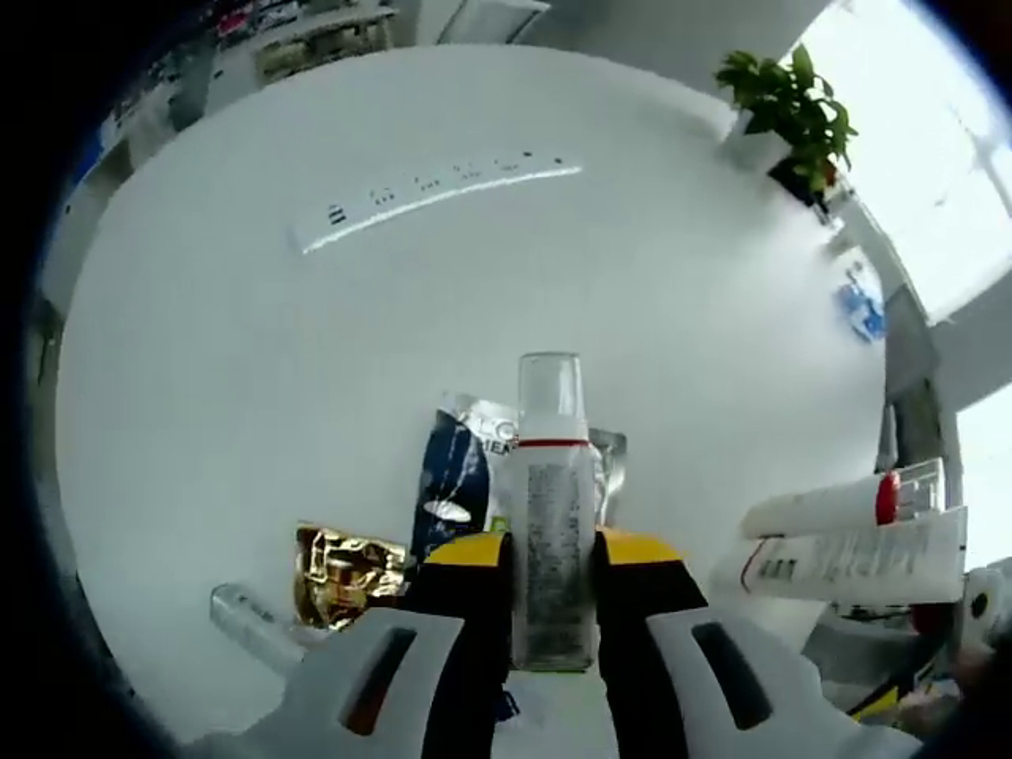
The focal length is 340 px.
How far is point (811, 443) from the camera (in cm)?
27.8
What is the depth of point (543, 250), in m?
0.245
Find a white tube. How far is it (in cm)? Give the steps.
Position in the image: (549, 459)
Opposite edges: (515, 513), (593, 511)
Apparent span = √((593 − 515)² + (513 − 511)²) = 78 px
Physical span ≈ 2.4 cm
Depth = focal length × physical span ÷ apparent span = 340 × 2.4 ÷ 78 = 10.5 cm
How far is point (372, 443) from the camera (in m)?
0.168
